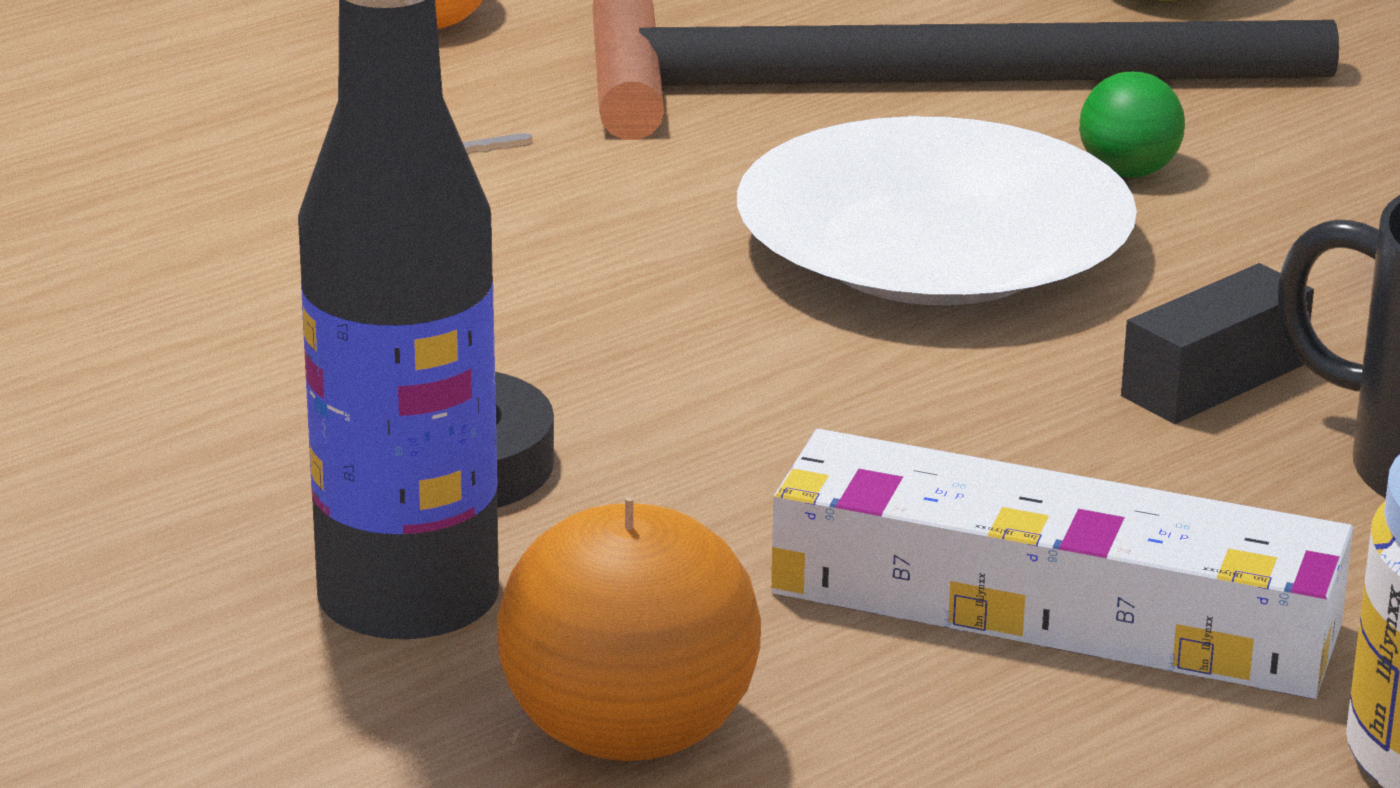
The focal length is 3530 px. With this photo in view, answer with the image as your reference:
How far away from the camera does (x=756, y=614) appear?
3.513ft

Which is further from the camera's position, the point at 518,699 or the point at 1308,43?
the point at 1308,43

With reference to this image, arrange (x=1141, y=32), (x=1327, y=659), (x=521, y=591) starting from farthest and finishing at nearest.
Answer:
(x=1141, y=32) → (x=1327, y=659) → (x=521, y=591)

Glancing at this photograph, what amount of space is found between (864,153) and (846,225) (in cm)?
4.7

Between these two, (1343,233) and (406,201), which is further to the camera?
(1343,233)

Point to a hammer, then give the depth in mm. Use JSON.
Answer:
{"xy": [930, 54], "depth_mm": 1503}

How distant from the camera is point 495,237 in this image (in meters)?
1.39

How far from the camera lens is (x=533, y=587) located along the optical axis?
1054 millimetres

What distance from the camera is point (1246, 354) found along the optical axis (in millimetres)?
1279

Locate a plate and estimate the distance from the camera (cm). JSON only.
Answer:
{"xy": [936, 207], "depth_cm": 140.7}

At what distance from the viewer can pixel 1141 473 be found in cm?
123.6

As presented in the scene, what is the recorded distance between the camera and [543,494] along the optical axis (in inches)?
48.02

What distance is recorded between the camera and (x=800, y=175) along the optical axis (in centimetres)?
140.7

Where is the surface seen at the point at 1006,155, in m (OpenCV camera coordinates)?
(0.123, -0.096, 1.424)

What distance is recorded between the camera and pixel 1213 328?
1.26 meters

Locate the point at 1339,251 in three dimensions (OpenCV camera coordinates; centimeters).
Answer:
(25.1, -5.6, 138.6)

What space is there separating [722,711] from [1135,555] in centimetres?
14.8

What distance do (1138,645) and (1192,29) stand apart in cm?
45.7

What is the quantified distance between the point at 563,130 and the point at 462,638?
1.261 ft
